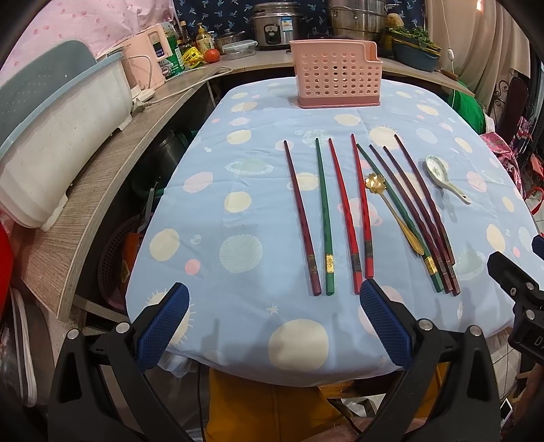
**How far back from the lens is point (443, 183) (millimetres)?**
About 215 mm

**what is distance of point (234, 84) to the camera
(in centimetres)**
About 67.8 cm

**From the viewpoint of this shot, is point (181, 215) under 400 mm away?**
Yes

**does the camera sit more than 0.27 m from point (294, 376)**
No

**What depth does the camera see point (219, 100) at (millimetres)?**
About 744 mm

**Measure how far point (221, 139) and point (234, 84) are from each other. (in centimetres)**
About 49.6 cm

